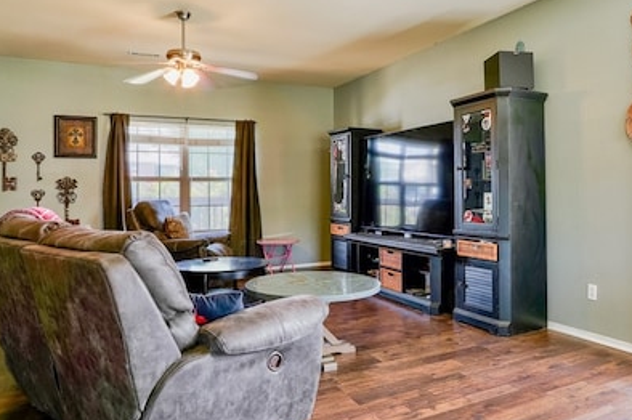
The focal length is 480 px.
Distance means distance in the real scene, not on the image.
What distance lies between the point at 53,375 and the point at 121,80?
4.79 m

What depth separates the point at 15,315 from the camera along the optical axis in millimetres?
2555

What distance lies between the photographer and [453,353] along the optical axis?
10.8 feet

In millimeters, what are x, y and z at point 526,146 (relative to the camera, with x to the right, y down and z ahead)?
(1694, -508, 3692)

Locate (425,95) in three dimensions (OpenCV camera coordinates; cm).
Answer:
(124, -128, 525)

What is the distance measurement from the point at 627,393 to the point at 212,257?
3.66 meters

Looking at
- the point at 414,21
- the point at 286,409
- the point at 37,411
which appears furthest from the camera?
the point at 414,21

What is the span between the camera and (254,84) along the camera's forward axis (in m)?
6.91

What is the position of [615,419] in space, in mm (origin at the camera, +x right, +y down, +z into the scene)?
(1463, 1022, 2254)

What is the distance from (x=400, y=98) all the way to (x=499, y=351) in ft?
11.1

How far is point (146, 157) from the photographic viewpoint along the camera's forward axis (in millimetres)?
6499

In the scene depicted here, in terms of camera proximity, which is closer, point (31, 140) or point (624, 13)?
point (624, 13)

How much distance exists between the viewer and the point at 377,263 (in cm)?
562

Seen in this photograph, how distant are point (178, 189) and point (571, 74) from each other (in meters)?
4.98

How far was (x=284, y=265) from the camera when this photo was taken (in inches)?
272

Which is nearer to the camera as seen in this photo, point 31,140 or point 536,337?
point 536,337

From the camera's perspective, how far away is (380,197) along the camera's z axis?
218 inches

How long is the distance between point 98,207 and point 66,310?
465cm

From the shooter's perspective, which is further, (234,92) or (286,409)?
(234,92)

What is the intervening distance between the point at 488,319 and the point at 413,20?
8.94ft

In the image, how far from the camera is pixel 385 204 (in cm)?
545

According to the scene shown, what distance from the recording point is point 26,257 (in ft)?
7.09

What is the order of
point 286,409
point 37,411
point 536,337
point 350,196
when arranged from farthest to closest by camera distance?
point 350,196, point 536,337, point 37,411, point 286,409
